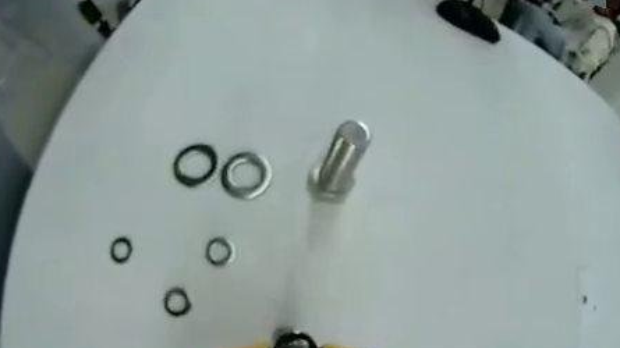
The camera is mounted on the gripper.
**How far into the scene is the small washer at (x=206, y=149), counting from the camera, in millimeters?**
The z-distance from the camera to the small washer at (x=206, y=149) is 211mm.

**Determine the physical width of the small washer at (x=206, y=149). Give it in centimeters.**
Side to side, the width of the small washer at (x=206, y=149) is about 3.4cm.

